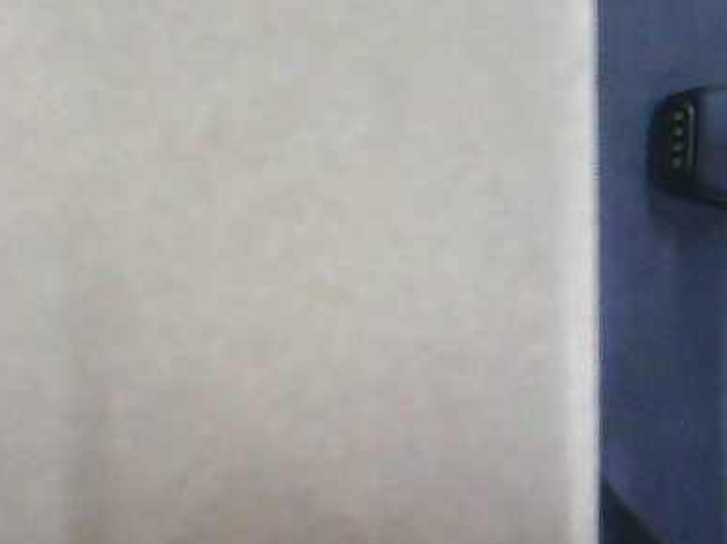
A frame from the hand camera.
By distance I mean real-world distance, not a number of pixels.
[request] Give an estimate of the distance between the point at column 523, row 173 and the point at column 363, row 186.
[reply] ~1.2 cm
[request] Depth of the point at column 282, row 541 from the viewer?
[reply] ~7.0 cm
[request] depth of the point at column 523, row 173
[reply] ~7.3 cm
